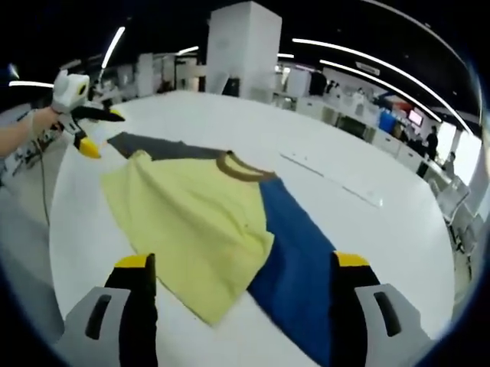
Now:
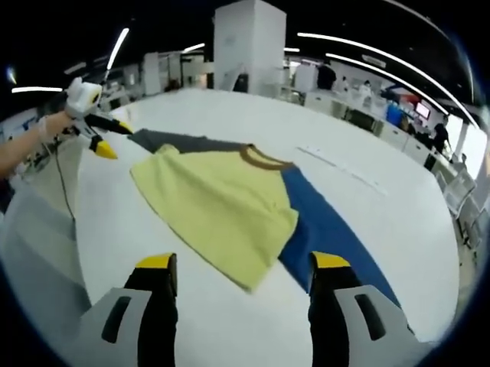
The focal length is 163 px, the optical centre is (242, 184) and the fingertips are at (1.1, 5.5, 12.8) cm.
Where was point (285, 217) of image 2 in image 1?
[259, 240]
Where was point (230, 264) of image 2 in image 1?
[192, 294]
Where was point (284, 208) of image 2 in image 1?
[258, 228]
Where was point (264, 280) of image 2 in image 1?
[229, 314]
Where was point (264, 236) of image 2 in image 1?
[232, 262]
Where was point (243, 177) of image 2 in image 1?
[216, 190]
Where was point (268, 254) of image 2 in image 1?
[235, 284]
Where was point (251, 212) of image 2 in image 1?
[220, 232]
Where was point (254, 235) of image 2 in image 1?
[221, 260]
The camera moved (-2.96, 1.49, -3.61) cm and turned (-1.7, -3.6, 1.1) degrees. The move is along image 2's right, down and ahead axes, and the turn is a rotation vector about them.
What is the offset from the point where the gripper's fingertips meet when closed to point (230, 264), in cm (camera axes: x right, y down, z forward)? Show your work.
Same point in image 1: (192, 294)
Lens distortion: too large to triangulate
Estimated depth ~ 18.4 cm
Right of the camera ~ -1.5 cm
Down from the camera ~ 9.9 cm
Offset = (right, down, depth) - fingertips = (-1.5, 9.9, 18.4) - (1.1, 5.5, 12.8) = (-2.6, 4.4, 5.6) cm
Would the fingertips close on that exact spot? no
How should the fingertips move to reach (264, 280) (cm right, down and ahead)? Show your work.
Same point in image 1: (229, 314)
Lens distortion: too large to triangulate
Estimated depth ~ 16.9 cm
Right of the camera ~ 2.7 cm
Down from the camera ~ 11.6 cm
Offset = (right, down, depth) - fingertips = (2.7, 11.6, 16.9) - (1.1, 5.5, 12.8) = (1.6, 6.1, 4.1) cm
Would the fingertips close on that exact spot? no
